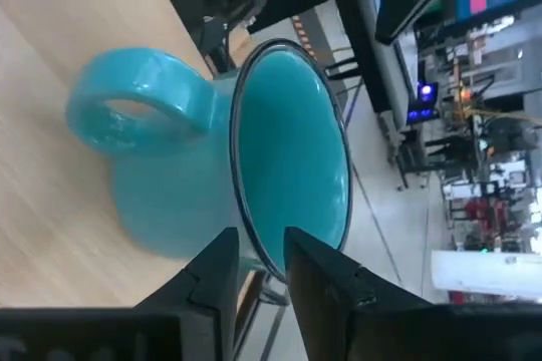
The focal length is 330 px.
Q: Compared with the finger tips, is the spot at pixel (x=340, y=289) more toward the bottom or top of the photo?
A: The spot at pixel (x=340, y=289) is nearer the bottom of the photo than the finger tips.
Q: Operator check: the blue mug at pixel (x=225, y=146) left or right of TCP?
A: Left, no doubt.
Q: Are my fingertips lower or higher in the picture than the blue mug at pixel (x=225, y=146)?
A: The fingertips are lower in the picture.
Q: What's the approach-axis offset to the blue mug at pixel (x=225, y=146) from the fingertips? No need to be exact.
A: Around 3 centimeters to go.
